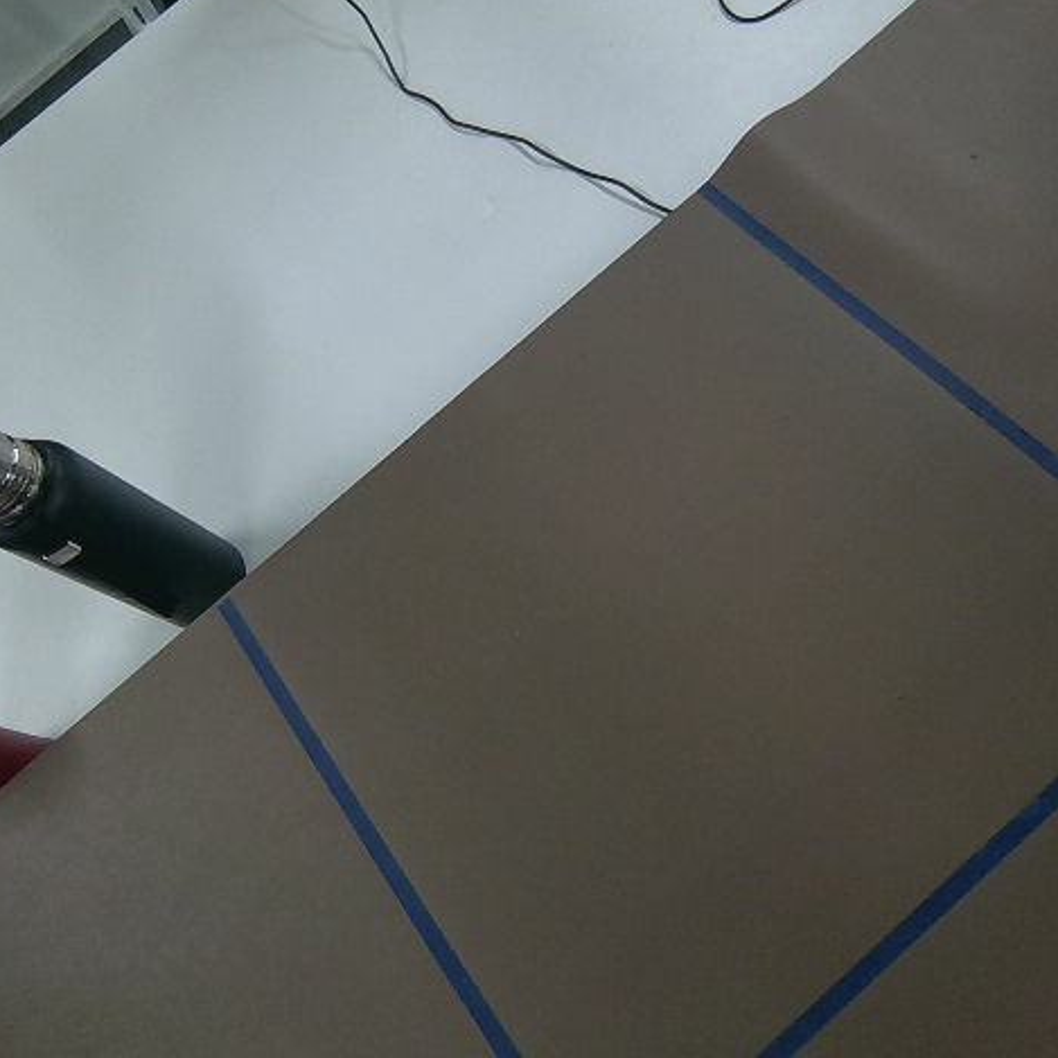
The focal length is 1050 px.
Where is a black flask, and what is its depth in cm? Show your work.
Location: (37, 499)
Edge pixels: (56, 569), (105, 473)
Size in the image = √((105 − 56)² + (569 − 473)²) = 108 px
Physical size ≈ 6.6 cm
Depth = focal length × physical size ÷ size in the image = 1050 × 6.6 ÷ 108 = 64.2 cm
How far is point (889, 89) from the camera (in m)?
0.668
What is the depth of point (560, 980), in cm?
51.7
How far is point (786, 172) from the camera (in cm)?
66.5
